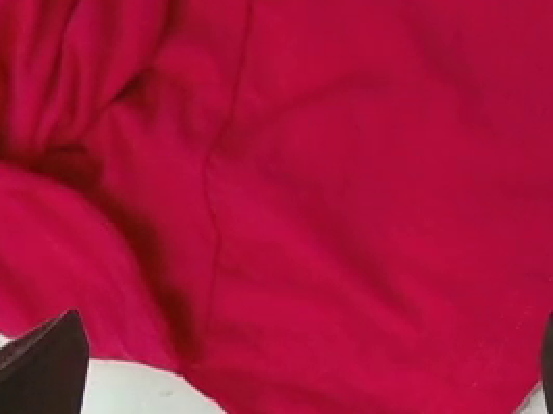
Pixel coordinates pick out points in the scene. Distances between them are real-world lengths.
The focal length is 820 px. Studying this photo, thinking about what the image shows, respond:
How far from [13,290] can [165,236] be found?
3.34 inches

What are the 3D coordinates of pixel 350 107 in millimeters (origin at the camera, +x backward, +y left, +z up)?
(-290, -27, 35)

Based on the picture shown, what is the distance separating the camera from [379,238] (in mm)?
289

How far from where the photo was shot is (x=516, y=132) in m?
0.260

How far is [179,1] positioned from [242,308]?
123mm

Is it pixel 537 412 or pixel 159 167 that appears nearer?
pixel 537 412

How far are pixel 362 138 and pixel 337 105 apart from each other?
0.015m

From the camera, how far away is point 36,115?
33.3cm

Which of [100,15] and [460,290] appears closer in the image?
[460,290]

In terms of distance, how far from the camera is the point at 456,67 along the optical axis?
0.882ft

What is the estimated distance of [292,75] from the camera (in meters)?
0.302

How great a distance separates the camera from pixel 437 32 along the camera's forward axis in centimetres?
27.1

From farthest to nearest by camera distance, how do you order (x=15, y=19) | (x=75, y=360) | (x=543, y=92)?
1. (x=15, y=19)
2. (x=543, y=92)
3. (x=75, y=360)

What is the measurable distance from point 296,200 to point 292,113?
0.106 feet

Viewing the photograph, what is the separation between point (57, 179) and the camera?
1.115ft

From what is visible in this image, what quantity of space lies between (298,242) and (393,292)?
42 millimetres

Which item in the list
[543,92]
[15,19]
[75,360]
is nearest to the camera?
[75,360]

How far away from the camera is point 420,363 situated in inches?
11.20

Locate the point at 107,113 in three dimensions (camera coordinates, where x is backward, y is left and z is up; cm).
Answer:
(-33.7, 6.9, 3.8)

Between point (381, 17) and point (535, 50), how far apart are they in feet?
0.180

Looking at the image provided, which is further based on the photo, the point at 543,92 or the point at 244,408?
the point at 244,408

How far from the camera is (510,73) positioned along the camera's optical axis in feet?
0.854

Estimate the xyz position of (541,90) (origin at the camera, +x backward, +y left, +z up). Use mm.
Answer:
(-256, -85, 37)
